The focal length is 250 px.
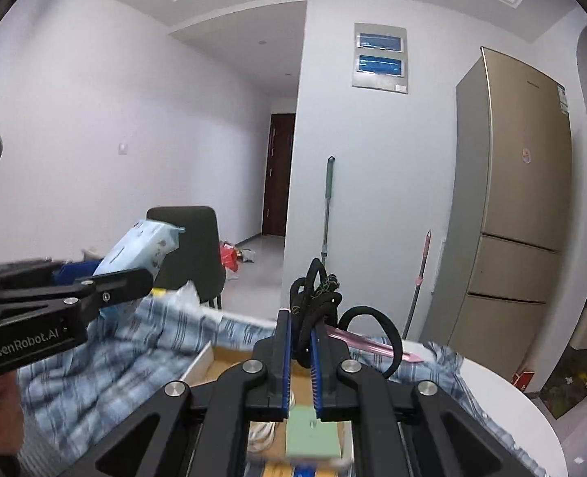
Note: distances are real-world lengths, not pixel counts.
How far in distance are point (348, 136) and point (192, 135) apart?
1.734 meters

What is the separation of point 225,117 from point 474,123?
8.999 ft

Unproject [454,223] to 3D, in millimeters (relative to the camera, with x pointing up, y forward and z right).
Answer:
(92, 1130, 852)

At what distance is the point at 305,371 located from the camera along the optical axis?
37.3 cm

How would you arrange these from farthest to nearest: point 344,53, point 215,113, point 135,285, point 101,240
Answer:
point 215,113
point 101,240
point 344,53
point 135,285

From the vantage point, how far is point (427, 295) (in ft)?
4.408

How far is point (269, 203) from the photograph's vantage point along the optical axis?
14.332 feet

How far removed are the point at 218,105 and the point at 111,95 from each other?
152.7cm

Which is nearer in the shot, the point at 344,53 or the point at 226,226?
the point at 344,53

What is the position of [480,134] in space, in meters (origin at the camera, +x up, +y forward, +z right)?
(0.464, 0.790, 0.800)

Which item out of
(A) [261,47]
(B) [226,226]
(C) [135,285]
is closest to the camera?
(C) [135,285]

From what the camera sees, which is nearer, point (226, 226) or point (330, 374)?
point (330, 374)

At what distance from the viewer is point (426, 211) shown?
126.6 cm

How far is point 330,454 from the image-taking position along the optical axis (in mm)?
221

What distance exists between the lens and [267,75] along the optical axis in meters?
2.914

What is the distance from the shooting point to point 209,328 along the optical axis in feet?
1.463

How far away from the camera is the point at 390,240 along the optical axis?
53.34 inches

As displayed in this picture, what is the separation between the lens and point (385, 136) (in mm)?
1258

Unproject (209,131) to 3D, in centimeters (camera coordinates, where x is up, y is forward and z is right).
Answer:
(122.5, 256.0, -95.1)

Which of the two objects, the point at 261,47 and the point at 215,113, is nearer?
the point at 261,47

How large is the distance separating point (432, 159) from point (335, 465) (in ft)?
4.700

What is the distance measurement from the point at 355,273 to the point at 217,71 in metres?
2.679

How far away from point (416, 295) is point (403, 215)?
18.50 inches
